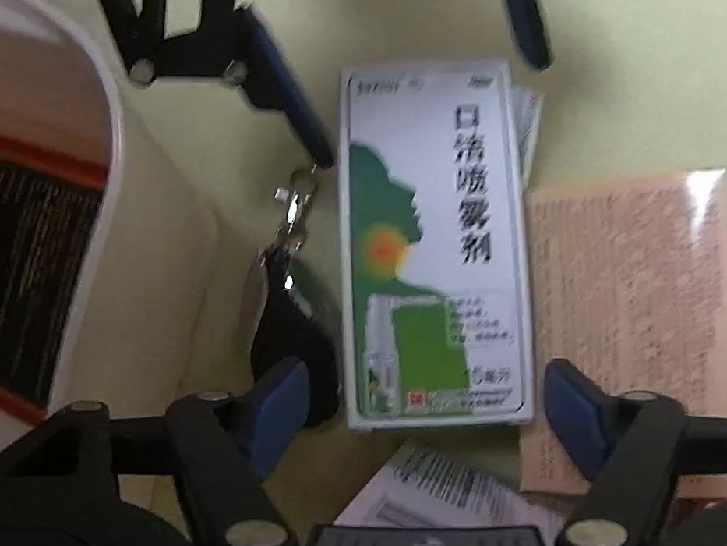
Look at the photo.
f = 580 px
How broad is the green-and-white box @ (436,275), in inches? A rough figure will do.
2in.

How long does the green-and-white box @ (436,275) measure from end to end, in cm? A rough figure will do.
12cm.

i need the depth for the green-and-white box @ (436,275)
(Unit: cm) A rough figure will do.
18cm.

